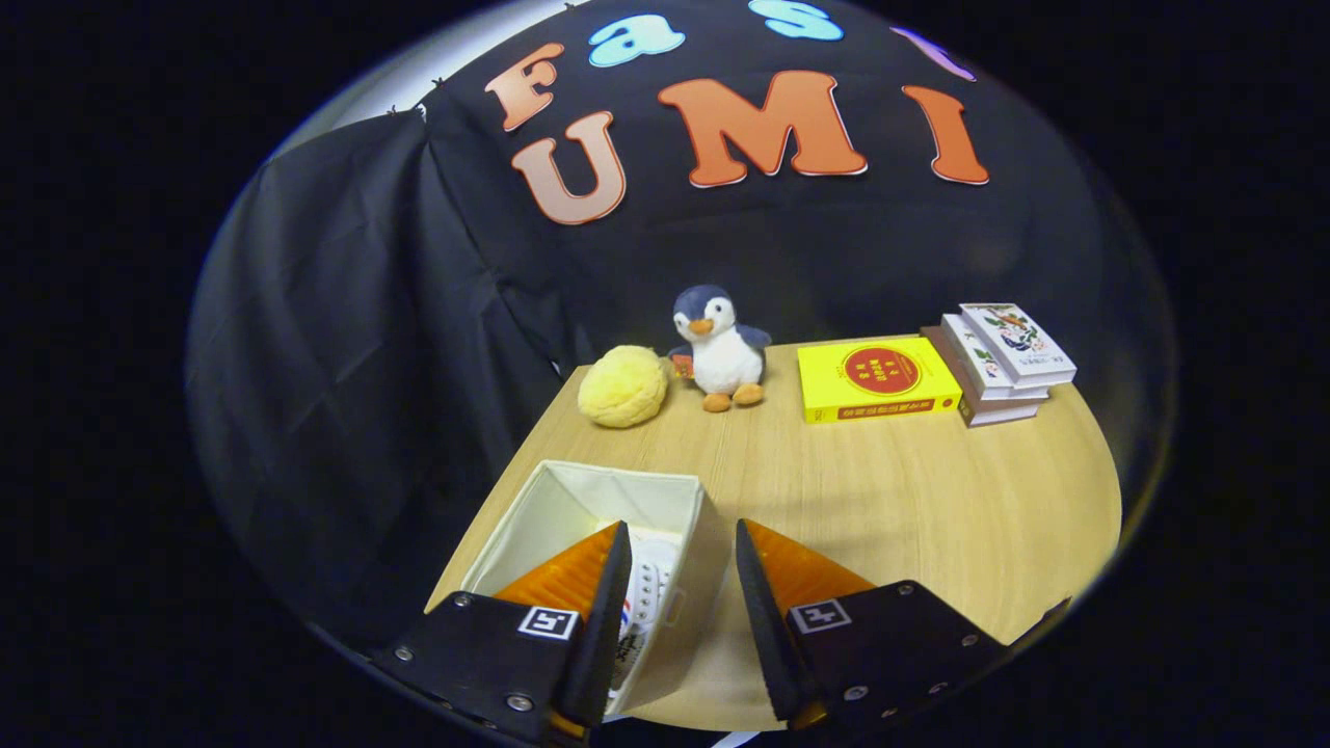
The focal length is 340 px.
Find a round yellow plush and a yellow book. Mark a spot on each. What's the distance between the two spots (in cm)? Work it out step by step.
Round yellow plush: at (623, 386), depth: about 58.5 cm
Yellow book: at (878, 379), depth: about 48.2 cm
Difference in the image plane: about 41.6 cm
Depth difference = 58.5 - 48.2 = 10.3 cm
Distance = sqrt(difference in the image plane^2 + depth difference^2) = sqrt(41.6^2 + 10.3^2) = 42.9 cm
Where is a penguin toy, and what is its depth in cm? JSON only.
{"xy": [719, 348], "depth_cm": 56.9}
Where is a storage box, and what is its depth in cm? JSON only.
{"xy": [582, 509], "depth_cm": 40.2}
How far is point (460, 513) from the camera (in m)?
0.899
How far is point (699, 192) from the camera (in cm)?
63.2
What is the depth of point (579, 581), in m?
0.096
